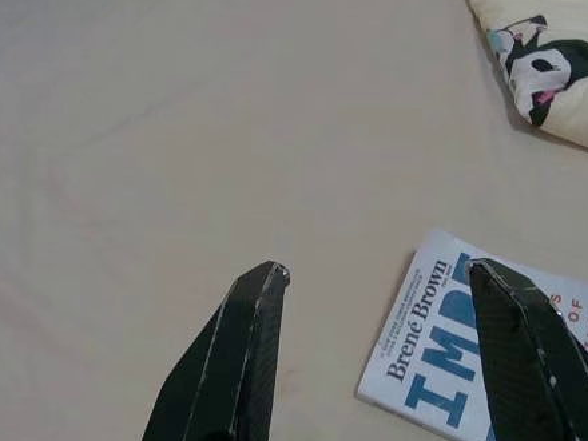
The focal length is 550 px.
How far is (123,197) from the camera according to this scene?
1.716 ft

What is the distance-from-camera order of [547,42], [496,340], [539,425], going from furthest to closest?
[547,42], [496,340], [539,425]

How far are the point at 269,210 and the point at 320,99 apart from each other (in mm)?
163

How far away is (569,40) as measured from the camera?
0.56m

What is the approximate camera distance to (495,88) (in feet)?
1.98

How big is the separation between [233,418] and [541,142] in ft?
1.83

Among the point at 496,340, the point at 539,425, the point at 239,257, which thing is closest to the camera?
the point at 539,425

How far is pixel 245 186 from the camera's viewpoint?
0.52 meters

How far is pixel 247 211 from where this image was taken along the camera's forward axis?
506mm

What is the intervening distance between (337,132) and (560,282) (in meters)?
0.26

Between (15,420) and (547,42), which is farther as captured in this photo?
(547,42)

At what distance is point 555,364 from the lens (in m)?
0.08

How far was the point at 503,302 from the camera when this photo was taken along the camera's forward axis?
0.09m

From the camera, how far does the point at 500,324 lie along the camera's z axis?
3.70 inches

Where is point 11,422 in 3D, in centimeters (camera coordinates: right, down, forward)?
(-19.7, 14.1, 40.8)

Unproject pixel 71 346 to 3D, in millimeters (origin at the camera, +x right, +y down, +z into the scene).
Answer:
(-169, 96, 438)

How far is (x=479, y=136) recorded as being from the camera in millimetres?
557

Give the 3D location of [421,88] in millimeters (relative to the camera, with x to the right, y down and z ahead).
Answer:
(145, -150, 606)

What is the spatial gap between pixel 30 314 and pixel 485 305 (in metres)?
0.43

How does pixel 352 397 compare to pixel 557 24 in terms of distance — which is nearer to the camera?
pixel 352 397

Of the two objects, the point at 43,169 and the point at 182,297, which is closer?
the point at 182,297

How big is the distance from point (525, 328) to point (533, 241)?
0.43m

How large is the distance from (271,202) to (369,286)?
12.4cm
